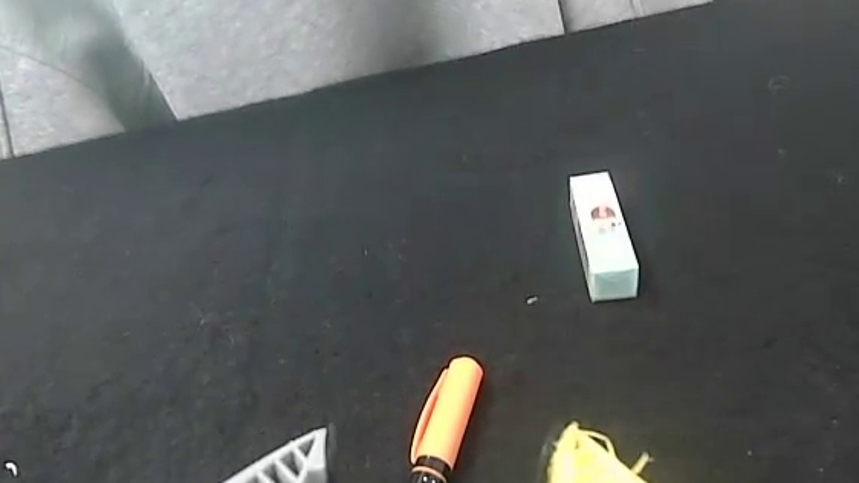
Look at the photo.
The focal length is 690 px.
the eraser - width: 0.02 m.
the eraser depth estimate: 0.26 m.
